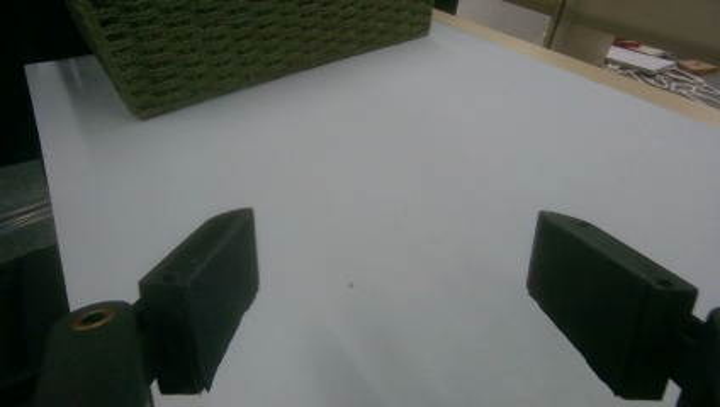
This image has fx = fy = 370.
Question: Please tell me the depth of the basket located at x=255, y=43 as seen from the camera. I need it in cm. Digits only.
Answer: 35.4

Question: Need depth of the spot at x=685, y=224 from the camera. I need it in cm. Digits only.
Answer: 23.8

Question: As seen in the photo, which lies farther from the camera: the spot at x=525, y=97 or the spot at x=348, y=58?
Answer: spot at x=348, y=58

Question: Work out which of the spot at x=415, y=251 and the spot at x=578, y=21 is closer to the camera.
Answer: spot at x=415, y=251

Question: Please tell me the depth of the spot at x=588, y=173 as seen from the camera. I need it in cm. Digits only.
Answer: 27.7

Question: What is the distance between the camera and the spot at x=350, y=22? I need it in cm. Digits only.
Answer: 40.4

